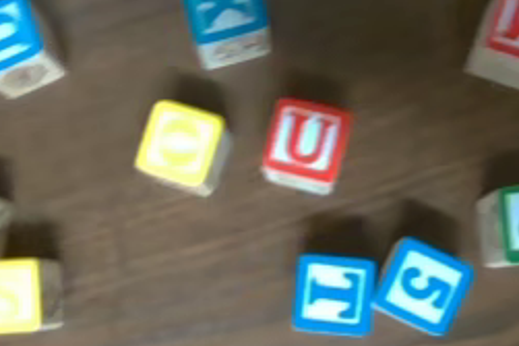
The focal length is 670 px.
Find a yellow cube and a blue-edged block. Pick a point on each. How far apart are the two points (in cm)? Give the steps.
Yellow cube: pixel (185, 139), depth ≈ 27.7 cm
Blue-edged block: pixel (424, 276), depth ≈ 26.2 cm
Gap across the image ≈ 11.0 cm
Depth gap = 27.7 - 26.2 = 1.5 cm
Total distance = √(gap across the image² + depth gap²) = √(11.0² + 1.5²) = 11.1 cm
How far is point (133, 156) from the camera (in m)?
0.311
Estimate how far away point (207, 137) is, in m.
0.276
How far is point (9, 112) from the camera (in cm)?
32.0
